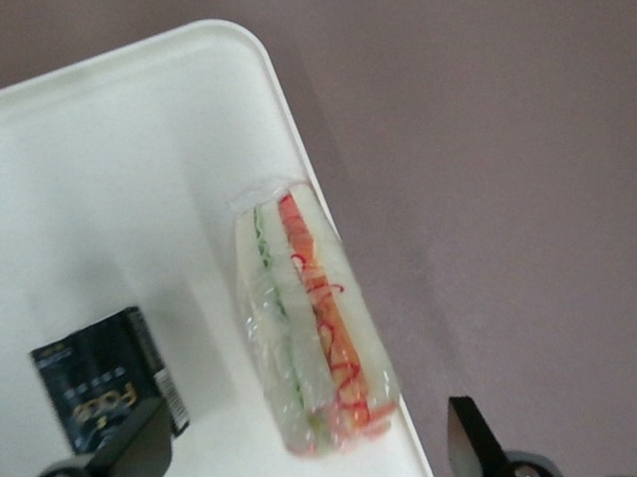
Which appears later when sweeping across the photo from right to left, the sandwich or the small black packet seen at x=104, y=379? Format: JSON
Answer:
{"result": "the small black packet"}
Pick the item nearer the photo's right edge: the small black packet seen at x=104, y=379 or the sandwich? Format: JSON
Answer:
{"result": "the sandwich"}
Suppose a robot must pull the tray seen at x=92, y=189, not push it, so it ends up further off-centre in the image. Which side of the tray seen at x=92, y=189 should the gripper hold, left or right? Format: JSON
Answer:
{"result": "left"}
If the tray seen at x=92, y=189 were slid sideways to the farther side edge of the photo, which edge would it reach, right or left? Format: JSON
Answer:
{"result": "right"}
